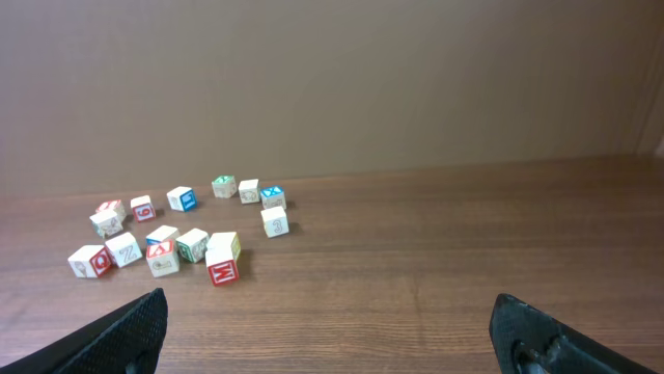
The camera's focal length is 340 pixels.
Between the surface at x=417, y=217 and the surface at x=221, y=161, the greater distance from the camera belongs to the surface at x=221, y=161.
